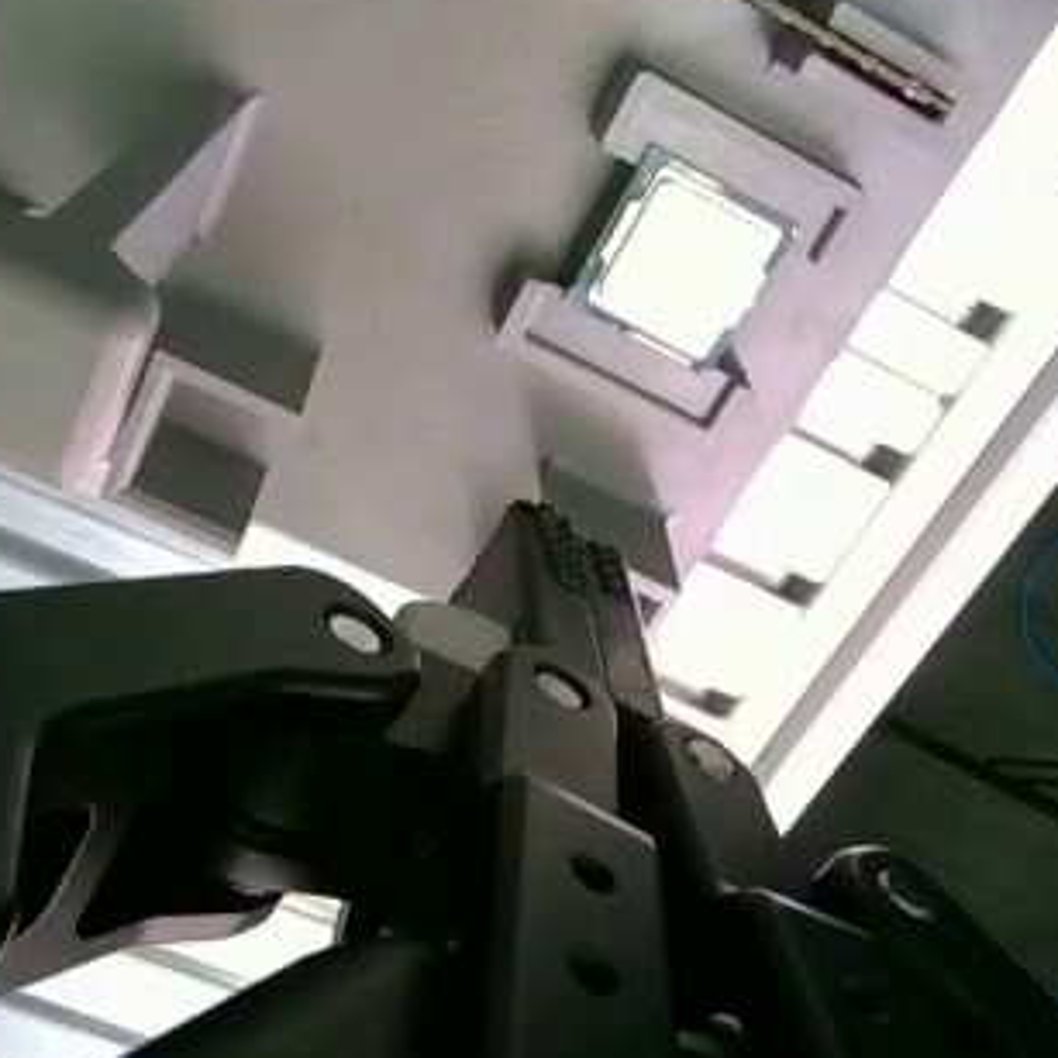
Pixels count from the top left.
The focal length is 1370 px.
Operator: how wide the small square silvery cpu @ (680,263) is? Use centimeters.
Robot: 3.6 centimetres
